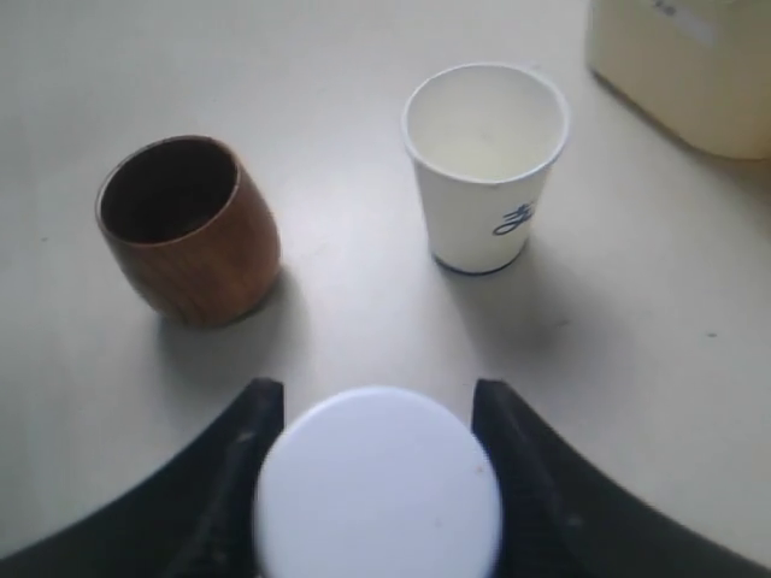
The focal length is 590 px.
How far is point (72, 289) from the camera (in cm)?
34.5
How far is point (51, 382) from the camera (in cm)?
31.1
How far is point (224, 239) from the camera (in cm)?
26.4
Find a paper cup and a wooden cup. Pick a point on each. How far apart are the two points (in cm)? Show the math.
Paper cup: pixel (486, 127), depth ≈ 30.5 cm
Wooden cup: pixel (186, 222), depth ≈ 32.2 cm
Gap in the image plane ≈ 16.6 cm
Depth gap = 32.2 - 30.5 = 1.7 cm
Total distance = sqrt(gap in the image plane^2 + depth gap^2) = sqrt(16.6^2 + 1.7^2) = 16.7 cm
